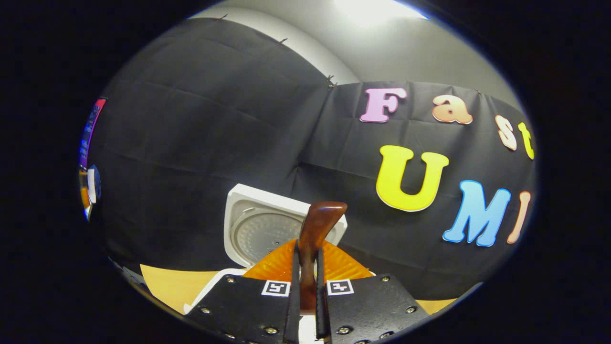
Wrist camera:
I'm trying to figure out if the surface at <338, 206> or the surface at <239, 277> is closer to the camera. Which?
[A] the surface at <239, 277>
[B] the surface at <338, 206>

[A]

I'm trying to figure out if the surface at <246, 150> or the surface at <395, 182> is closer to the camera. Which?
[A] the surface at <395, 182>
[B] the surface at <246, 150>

[A]

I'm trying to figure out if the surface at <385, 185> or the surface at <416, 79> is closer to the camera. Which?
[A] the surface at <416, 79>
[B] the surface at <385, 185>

[B]

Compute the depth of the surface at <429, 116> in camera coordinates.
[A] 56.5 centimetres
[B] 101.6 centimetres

[A]

